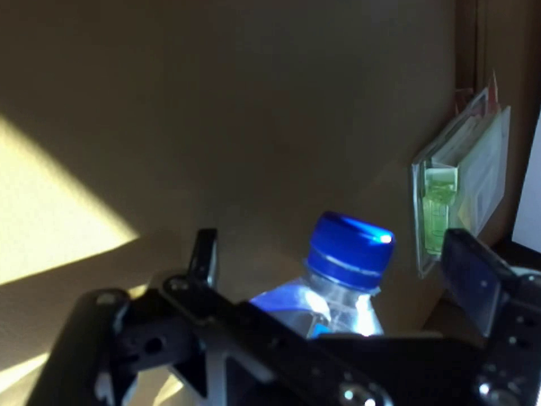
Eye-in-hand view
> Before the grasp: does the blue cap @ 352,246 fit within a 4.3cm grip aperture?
Yep
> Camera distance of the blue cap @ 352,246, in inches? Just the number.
6.0
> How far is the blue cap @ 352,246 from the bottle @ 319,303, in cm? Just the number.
2.7
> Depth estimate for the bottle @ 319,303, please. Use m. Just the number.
0.159
